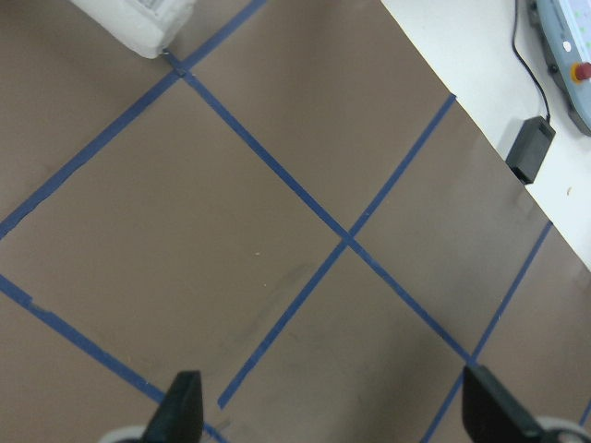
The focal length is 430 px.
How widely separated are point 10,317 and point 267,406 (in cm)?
24.4

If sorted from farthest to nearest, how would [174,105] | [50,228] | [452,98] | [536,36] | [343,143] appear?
[536,36]
[452,98]
[343,143]
[174,105]
[50,228]

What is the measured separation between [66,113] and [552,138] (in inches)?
26.80

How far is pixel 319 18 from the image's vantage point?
1.521 ft

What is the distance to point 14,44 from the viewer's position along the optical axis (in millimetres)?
350

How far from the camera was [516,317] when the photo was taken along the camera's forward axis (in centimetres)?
57.1

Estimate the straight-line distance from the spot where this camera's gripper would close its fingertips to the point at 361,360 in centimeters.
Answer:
33.3

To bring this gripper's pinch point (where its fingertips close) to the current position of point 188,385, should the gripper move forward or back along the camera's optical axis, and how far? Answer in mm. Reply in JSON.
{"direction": "back", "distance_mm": 28}

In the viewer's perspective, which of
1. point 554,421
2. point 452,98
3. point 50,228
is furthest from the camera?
point 554,421

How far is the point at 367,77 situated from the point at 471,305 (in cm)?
30.8

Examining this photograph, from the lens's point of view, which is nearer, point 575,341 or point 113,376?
point 113,376

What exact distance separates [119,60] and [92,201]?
0.129m

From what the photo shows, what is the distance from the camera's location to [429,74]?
1.712 ft

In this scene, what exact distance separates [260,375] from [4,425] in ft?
0.713

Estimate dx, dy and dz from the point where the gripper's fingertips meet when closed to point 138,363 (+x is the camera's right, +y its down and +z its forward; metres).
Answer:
(-0.154, 0.067, 0.222)

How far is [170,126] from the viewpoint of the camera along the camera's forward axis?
399 mm

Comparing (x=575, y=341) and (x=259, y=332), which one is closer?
(x=259, y=332)

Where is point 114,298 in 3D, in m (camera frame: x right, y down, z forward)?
(-0.160, 0.066, 0.377)

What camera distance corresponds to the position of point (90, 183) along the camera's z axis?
0.371m

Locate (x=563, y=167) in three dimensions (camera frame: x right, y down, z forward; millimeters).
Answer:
(450, -94, 720)

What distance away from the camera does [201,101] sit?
1.349ft

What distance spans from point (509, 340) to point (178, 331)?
0.428 m

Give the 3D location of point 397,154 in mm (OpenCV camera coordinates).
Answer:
(118, -80, 500)

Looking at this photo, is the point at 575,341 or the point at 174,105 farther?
the point at 575,341

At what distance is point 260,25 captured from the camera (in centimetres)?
43.7

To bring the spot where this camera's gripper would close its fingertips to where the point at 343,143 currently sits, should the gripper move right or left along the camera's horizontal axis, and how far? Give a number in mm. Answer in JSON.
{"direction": "right", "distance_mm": 40}

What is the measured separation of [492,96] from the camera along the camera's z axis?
2.158 ft
